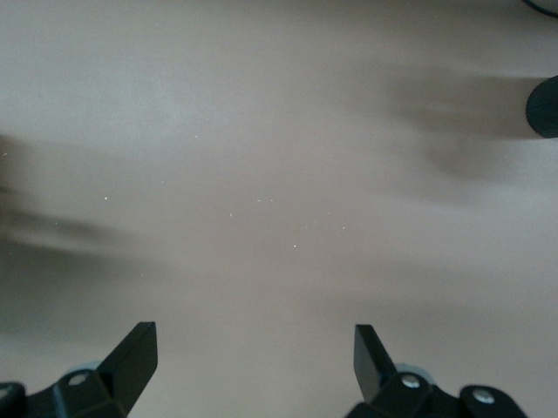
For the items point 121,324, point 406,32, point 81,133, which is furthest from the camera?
point 121,324

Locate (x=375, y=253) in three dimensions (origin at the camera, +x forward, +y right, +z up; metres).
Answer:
(0.578, 0.161, -0.075)

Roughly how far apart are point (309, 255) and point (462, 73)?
0.39 metres

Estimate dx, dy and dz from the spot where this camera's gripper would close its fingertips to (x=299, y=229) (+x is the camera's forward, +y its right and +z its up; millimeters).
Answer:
(412, 42, 27)

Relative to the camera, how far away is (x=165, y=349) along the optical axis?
612mm

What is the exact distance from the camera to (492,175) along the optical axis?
55.5 cm

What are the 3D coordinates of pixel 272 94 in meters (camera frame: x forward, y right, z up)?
(0.549, -0.014, 0.189)

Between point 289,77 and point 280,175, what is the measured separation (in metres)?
0.16

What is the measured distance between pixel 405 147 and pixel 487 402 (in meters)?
0.51

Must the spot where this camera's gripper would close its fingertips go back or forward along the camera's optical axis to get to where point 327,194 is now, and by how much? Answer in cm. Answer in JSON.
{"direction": "forward", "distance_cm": 40.3}

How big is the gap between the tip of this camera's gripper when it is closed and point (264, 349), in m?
0.48

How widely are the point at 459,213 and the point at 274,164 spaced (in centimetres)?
32.3

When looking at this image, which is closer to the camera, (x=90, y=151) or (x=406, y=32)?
(x=406, y=32)

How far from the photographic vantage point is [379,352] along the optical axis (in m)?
0.12

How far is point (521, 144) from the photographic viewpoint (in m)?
0.55

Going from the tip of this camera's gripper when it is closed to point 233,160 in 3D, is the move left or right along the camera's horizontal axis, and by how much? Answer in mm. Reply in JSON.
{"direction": "left", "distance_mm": 69}

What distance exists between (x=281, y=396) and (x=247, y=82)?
55.9 cm

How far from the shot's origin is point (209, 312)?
23.63 inches

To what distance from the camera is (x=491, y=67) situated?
1.749ft

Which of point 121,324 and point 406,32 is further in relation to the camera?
point 121,324

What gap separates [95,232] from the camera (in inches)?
23.14

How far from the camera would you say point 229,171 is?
22.32 inches

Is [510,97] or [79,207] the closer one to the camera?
[510,97]

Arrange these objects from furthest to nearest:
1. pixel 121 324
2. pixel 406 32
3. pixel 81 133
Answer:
1. pixel 121 324
2. pixel 81 133
3. pixel 406 32

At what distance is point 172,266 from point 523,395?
2.196 ft

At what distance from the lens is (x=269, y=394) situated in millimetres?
617

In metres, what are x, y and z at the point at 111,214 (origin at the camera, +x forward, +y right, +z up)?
(0.583, -0.295, -0.007)
